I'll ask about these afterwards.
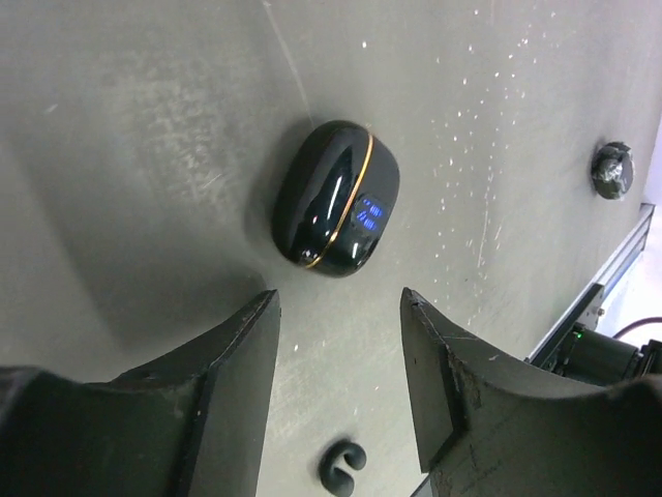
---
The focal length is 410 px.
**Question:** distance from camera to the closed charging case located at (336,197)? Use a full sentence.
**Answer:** The distance from the camera to the closed charging case located at (336,197) is 5.1 in.

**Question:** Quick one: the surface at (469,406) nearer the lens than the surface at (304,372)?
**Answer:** Yes.

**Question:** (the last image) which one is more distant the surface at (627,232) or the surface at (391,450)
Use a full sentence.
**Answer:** Comparing how far the surface at (627,232) and the surface at (391,450) are from the camera, the farther is the surface at (627,232).

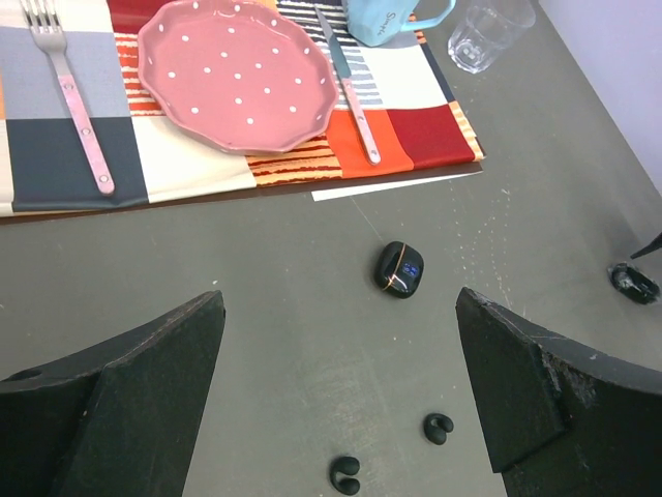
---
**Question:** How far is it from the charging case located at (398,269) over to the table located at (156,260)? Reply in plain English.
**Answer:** Straight-line distance, the charging case located at (398,269) to the table located at (156,260): 8.3 in.

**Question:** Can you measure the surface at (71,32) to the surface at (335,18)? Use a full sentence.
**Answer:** Measured in 3D, the distance from the surface at (71,32) to the surface at (335,18) is 11.6 in.

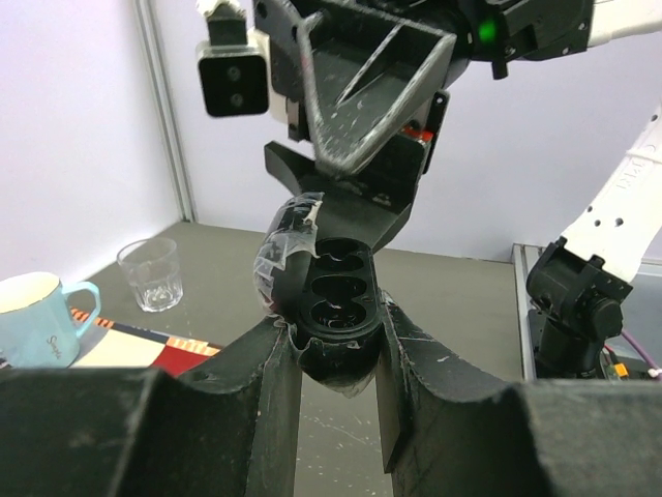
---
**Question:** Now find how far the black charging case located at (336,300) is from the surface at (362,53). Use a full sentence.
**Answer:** The surface at (362,53) and the black charging case located at (336,300) are 4.6 in apart.

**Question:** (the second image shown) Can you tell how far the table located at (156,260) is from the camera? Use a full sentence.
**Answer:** From where the picture was taken, the table located at (156,260) is about 12.8 in away.

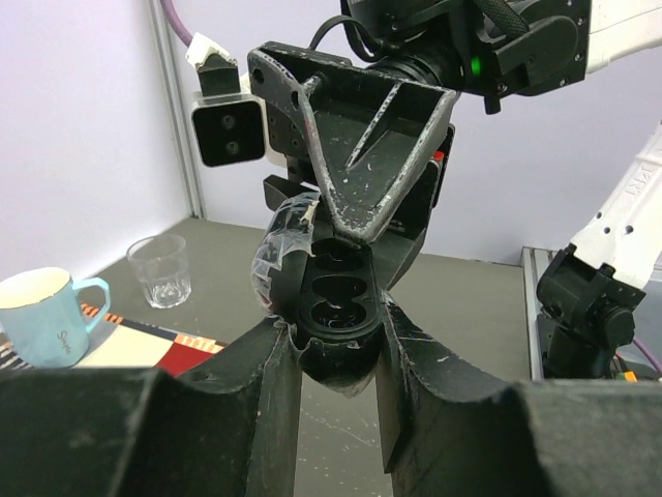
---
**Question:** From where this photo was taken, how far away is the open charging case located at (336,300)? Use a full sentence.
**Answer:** The scene depth at the open charging case located at (336,300) is 4.9 in.

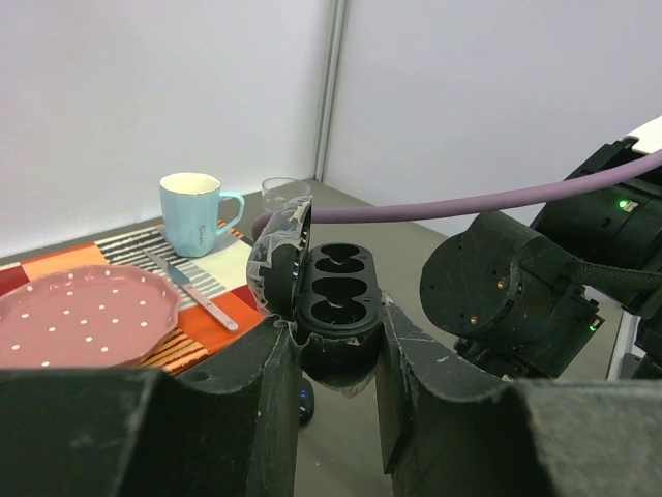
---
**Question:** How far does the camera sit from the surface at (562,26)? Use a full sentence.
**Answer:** The estimated depth of the surface at (562,26) from the camera is 25.6 in.

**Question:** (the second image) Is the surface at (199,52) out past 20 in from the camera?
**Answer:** No.

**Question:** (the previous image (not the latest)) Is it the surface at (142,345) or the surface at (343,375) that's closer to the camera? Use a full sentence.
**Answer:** Comparing how far the surface at (142,345) and the surface at (343,375) are from the camera, the nearer is the surface at (343,375).

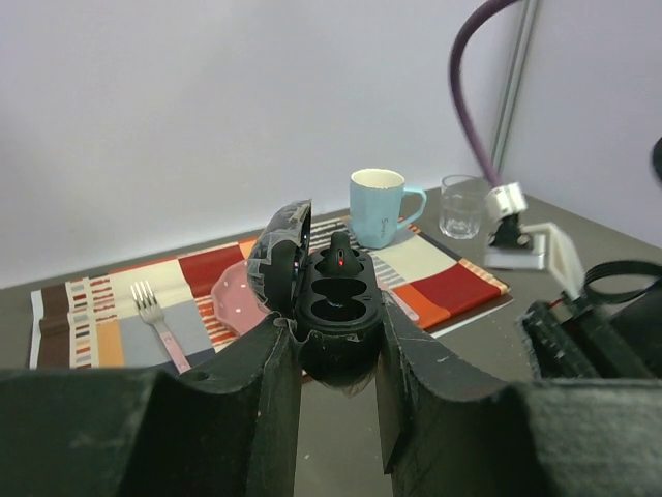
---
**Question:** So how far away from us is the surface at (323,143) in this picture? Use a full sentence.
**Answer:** The picture puts the surface at (323,143) at a depth of 29.2 in.

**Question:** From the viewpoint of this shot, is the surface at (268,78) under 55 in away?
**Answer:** Yes.

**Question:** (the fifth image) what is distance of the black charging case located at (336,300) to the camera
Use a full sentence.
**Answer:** By my estimate, the black charging case located at (336,300) is 5.2 in from the camera.

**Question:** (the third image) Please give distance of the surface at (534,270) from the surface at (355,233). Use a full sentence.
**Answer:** In the real scene, the surface at (534,270) and the surface at (355,233) are separated by 12.5 in, point to point.

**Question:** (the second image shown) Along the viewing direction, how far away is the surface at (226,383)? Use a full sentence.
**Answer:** The camera is separated from the surface at (226,383) by 12.1 in.

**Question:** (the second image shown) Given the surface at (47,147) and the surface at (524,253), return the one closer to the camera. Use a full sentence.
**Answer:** Of the two, the surface at (47,147) and the surface at (524,253), the one nearest the camera is the surface at (47,147).

